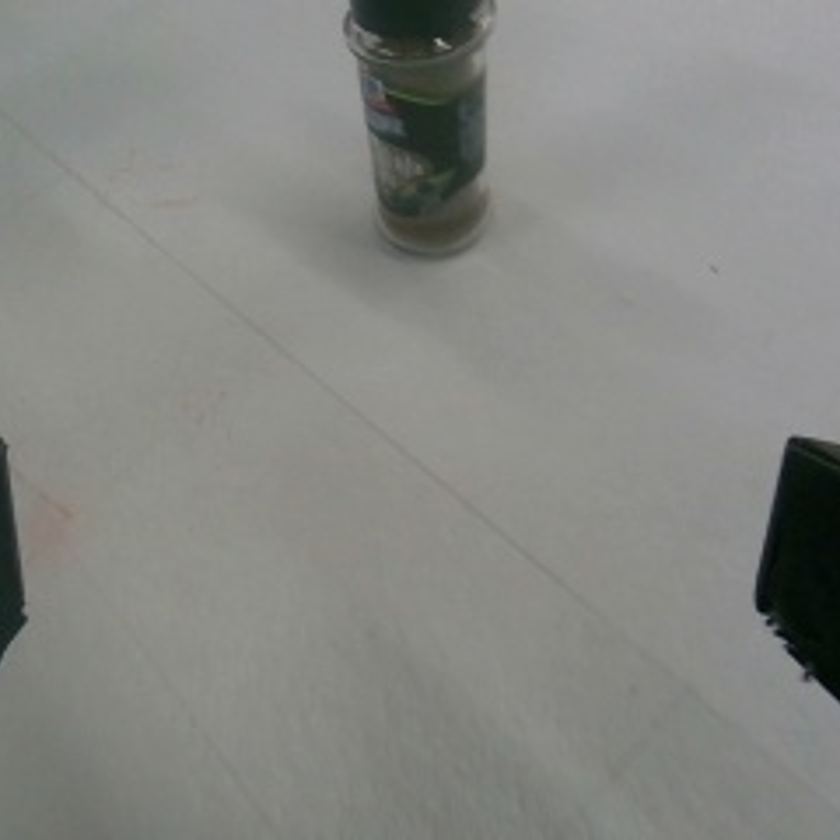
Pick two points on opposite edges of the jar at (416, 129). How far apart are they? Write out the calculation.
Real span ≈ 3.6 cm
Opposite edges: (365, 129), (484, 129)
Span in pixels = 484 − 365 = 119 px
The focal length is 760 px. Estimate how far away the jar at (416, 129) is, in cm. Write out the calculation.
Distance = focal length × real span ÷ span in pixels = 760 × 3.6 ÷ 119 = 23.0 cm
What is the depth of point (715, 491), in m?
0.20
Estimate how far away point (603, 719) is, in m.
0.18
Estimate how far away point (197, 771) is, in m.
0.19
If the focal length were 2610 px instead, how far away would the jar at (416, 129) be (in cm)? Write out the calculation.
Distance = focal length × real span ÷ span in pixels = 2610 × 3.6 ÷ 119 = 79.0 cm
